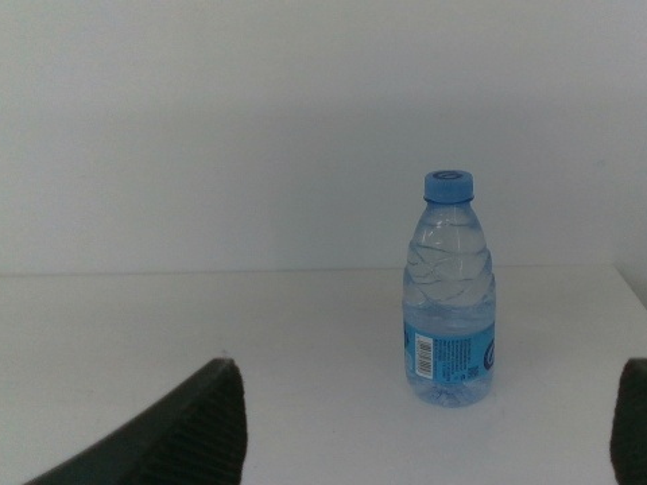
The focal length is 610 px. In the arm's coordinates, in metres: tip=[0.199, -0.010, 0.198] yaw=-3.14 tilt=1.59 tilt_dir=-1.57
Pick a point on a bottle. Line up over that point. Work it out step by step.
Bottle: at (450, 291)
Going straight down, the gripper lands: below the image
Gap right in the image ≈ 0.023 m
Gap up in the image ≈ 0.263 m
Image right, in the arm's axes = (cos(yaw), sin(yaw)) = (cos(-3.14), sin(-3.14)) = (-1.000, -0.002)
Image up, in the arm's axes = (-sin(yaw), cos(yaw)) = (0.002, -1.000)
Move = gap right × image right + gap up × image up = 0.023 × (-1.000, -0.002) + 0.263 × (0.002, -1.000) = (-0.022, -0.263) m
Target = tip + move = (0.199, -0.010) + (-0.022, -0.263) = (0.177, -0.273) m
Distance to move = √((-0.022)² + (-0.263)²) = 0.264 m
Lined up before moving (within 0.02 m)? 0.264 ≥ 0.02, so no
